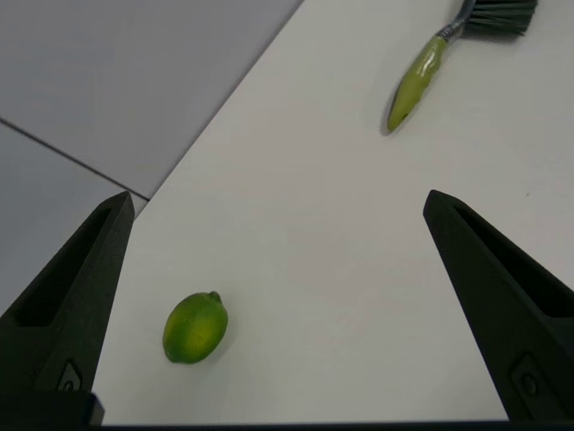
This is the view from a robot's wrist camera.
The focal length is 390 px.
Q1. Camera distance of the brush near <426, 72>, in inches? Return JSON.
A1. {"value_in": 17.8}

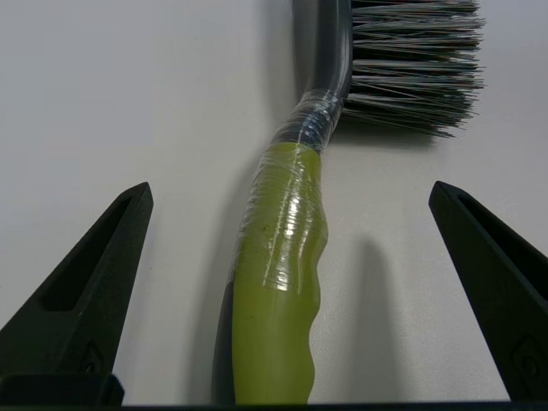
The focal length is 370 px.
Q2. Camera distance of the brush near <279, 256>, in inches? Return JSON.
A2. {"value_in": 4.0}

